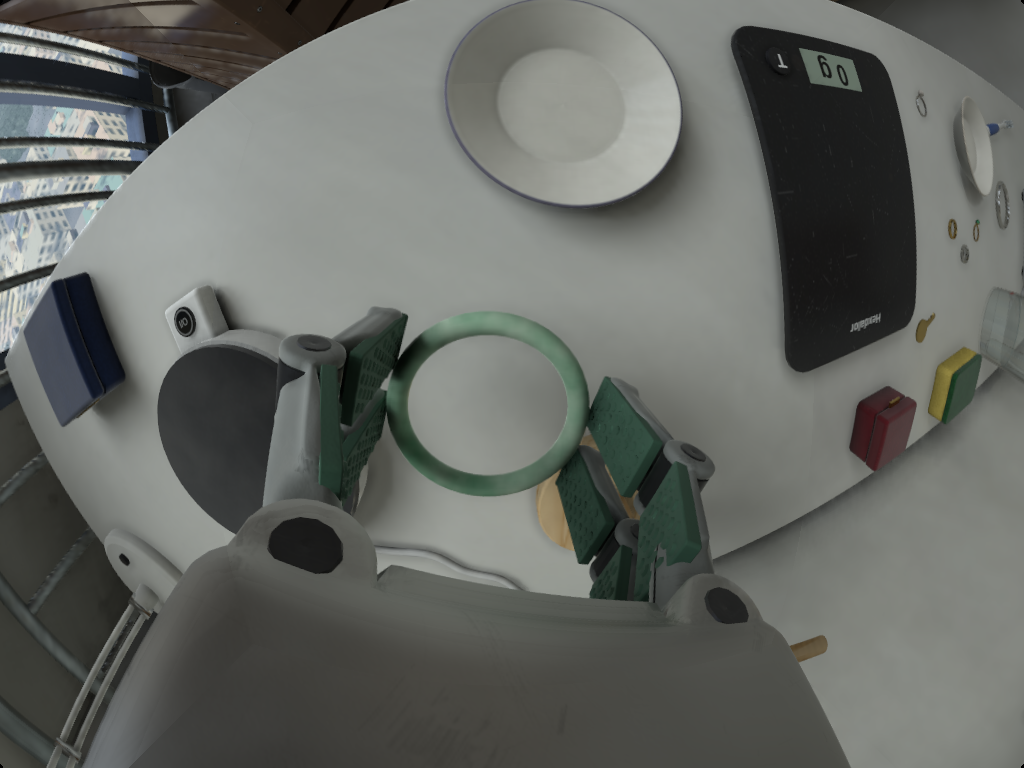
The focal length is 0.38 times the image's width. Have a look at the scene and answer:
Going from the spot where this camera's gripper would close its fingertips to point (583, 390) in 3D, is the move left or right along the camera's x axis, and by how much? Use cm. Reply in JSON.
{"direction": "right", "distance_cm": 3.3}

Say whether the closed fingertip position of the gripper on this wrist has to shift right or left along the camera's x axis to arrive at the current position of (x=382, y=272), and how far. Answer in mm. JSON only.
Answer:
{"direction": "left", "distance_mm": 58}

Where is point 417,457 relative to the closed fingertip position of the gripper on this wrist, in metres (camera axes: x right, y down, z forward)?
(-0.027, 0.013, 0.010)

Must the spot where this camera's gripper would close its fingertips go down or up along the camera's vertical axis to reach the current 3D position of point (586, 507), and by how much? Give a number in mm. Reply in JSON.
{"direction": "down", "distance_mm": 27}

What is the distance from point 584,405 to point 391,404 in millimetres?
67

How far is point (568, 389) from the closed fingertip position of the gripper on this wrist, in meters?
0.030

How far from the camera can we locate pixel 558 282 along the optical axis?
0.190 m

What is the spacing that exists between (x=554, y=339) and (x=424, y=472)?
6.9cm

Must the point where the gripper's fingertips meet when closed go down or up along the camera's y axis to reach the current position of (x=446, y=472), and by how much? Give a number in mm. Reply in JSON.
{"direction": "down", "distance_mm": 20}

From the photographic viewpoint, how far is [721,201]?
0.575ft

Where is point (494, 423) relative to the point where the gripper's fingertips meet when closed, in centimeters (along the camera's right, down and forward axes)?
(-0.2, 0.9, 9.2)

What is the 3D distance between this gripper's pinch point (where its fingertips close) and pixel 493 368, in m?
0.082

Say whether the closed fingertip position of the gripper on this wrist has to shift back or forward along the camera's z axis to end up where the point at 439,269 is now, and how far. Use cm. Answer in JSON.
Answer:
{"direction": "forward", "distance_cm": 5.6}

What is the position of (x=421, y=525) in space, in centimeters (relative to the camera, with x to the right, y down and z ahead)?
(-6.3, 9.8, 24.8)

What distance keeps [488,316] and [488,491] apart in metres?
0.068

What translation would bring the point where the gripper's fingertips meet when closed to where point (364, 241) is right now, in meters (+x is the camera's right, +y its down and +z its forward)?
(-0.067, -0.086, 0.047)

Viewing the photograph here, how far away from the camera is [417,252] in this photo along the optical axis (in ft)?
0.590

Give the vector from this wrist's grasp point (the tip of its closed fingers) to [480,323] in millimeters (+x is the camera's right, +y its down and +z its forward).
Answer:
(-2, -33, -9)

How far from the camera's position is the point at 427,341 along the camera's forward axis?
4.75 inches

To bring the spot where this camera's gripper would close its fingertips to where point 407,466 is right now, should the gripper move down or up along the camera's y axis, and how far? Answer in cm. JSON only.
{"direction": "down", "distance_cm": 3.7}
